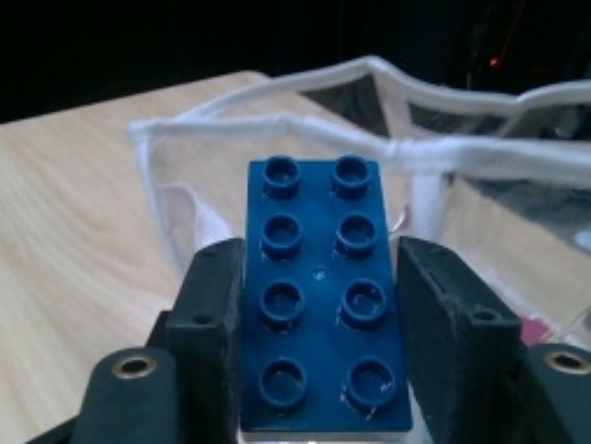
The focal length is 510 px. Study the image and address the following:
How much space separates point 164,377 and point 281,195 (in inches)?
2.93

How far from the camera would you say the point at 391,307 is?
106mm

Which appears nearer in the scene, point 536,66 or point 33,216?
point 33,216

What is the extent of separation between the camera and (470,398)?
0.07 metres

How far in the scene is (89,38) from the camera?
132.5 centimetres

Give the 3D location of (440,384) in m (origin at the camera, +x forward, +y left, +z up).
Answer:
(0.079, -0.023, -0.026)

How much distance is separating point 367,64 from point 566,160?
15.7 centimetres

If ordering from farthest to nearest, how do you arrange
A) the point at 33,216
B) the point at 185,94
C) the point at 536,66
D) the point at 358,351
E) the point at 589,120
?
1. the point at 536,66
2. the point at 185,94
3. the point at 33,216
4. the point at 589,120
5. the point at 358,351

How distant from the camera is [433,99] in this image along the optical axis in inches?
11.29

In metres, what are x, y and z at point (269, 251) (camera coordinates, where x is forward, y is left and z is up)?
(0.114, 0.006, -0.007)

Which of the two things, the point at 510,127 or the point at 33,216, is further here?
the point at 33,216

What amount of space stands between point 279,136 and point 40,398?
0.686 feet

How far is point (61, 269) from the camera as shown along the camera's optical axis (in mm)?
375

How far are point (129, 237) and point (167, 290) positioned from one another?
7.0 cm

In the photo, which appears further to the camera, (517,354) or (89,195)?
(89,195)

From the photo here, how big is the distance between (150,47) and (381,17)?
709mm

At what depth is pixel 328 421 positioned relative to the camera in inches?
3.52

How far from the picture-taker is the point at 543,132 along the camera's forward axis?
0.31 metres

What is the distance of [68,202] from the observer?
441mm

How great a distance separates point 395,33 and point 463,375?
1675 millimetres

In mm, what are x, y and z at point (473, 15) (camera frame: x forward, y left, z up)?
(1831, -623, 726)

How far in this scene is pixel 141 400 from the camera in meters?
0.06

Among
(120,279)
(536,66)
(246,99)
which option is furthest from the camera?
(536,66)
